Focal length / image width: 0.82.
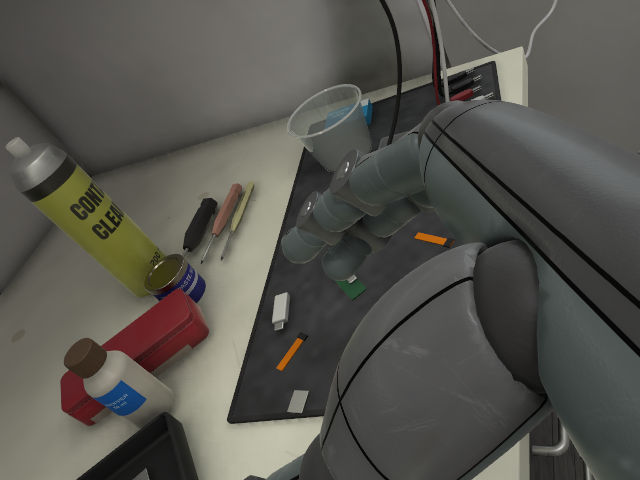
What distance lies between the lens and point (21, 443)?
468 mm

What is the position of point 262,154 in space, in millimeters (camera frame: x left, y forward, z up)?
(68, 630, 101)

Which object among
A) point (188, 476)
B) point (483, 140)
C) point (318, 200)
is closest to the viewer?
point (483, 140)

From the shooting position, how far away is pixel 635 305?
65mm

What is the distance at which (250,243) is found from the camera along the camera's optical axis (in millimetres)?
514

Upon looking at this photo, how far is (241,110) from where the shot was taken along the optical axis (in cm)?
67.9

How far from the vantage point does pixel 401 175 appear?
16.0 centimetres

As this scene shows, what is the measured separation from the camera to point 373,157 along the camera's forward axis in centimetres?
17.1

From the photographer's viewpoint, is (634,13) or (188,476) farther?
(634,13)

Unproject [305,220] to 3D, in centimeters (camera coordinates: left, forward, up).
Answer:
(0.6, 21.2, 0.8)

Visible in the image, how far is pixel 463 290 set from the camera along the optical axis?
0.286 feet

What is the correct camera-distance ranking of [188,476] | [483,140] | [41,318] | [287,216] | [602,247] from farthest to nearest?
[41,318] > [287,216] > [188,476] > [483,140] > [602,247]

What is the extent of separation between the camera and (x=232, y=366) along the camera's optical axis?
1.349 ft

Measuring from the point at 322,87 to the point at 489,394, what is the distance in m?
0.576

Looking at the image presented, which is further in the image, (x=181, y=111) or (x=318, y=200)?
(x=181, y=111)

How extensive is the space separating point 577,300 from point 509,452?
23.5 centimetres

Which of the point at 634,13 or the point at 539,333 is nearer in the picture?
the point at 539,333

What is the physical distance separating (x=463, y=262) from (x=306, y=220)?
12.5cm

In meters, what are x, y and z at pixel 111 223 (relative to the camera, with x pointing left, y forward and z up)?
(0.190, 0.483, 0.015)

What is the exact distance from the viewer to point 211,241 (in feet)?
1.757

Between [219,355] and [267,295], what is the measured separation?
0.204 feet

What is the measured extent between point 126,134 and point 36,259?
21.4cm

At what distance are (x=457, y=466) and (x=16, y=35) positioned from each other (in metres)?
0.776
